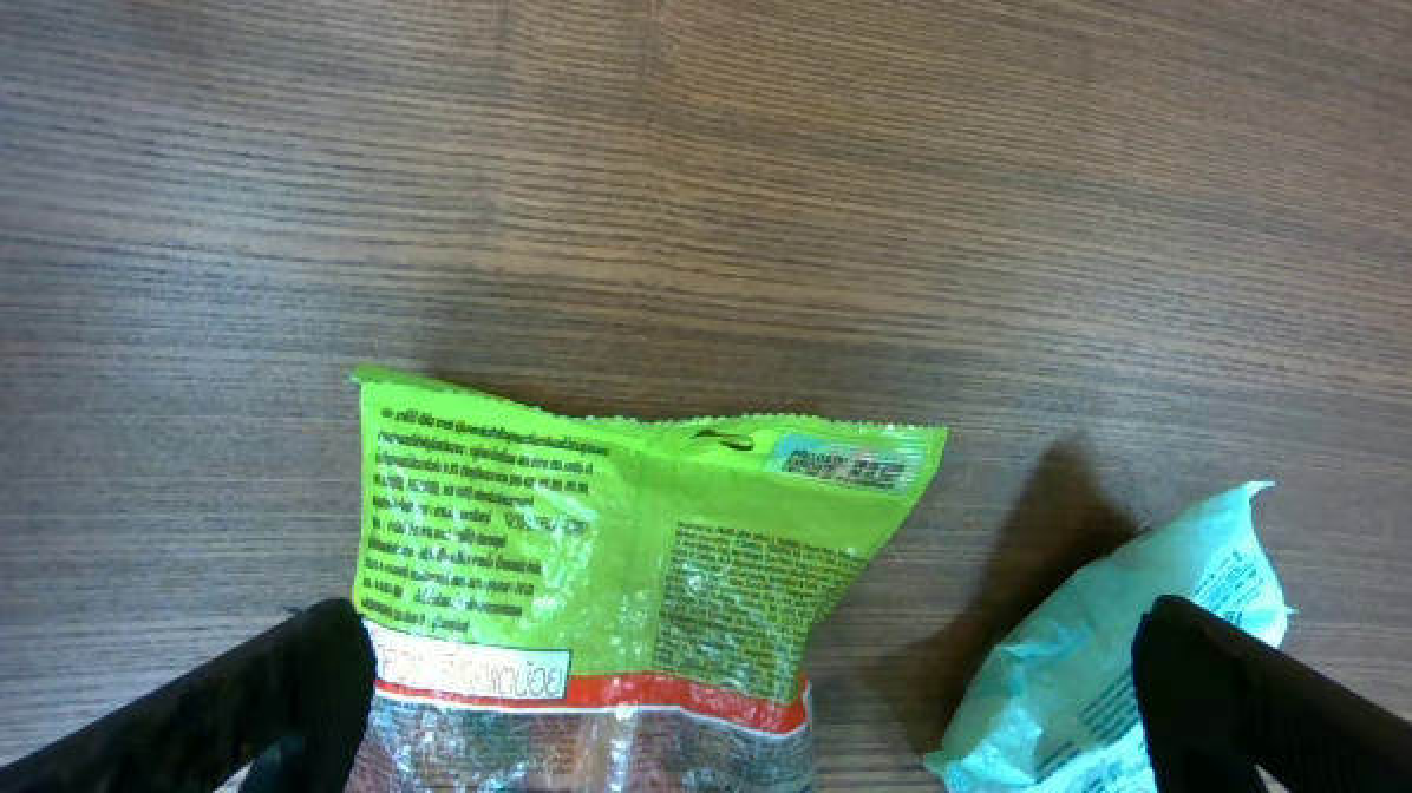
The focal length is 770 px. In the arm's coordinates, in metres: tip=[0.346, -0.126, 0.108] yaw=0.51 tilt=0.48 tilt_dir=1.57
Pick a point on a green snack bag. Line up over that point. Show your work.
Green snack bag: pixel (610, 560)
Where the gripper would land: (659, 495)
Offset right in the image ≈ -0.011 m
Offset up in the image ≈ -0.014 m
Image right, in the arm's axes = (cos(yaw), sin(yaw)) = (cos(0.51), sin(0.51)) = (0.873, 0.488)
Image up, in the arm's axes = (-sin(yaw), cos(yaw)) = (-0.488, 0.873)
Move = offset right × image right + offset up × image up = -0.011 × (0.873, 0.488) + (-0.014) × (-0.488, 0.873) = (-0.003, -0.018) m
Goal = tip + move = (0.346, -0.126) + (-0.003, -0.018) = (0.343, -0.144) m
Length of the move = √((-0.003)² + (-0.018)²) = 0.018 m
Already lined up (within 0.02 m)? 0.018 < 0.02, so yes
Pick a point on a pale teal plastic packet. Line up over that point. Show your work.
Pale teal plastic packet: pixel (1047, 732)
Where the gripper would land: (659, 495)
Offset right in the image ≈ 0.108 m
Offset up in the image ≈ -0.072 m
Image right, in the arm's axes = (cos(yaw), sin(yaw)) = (cos(0.51), sin(0.51)) = (0.873, 0.488)
Image up, in the arm's axes = (-sin(yaw), cos(yaw)) = (-0.488, 0.873)
Move = offset right × image right + offset up × image up = 0.108 × (0.873, 0.488) + (-0.072) × (-0.488, 0.873) = (0.129, -0.010) m
Goal = tip + move = (0.346, -0.126) + (0.129, -0.010) = (0.475, -0.136) m
Length of the move = √(0.129² + (-0.010)²) = 0.129 m
Already lined up (within 0.02 m)? 0.129 ≥ 0.02, so no
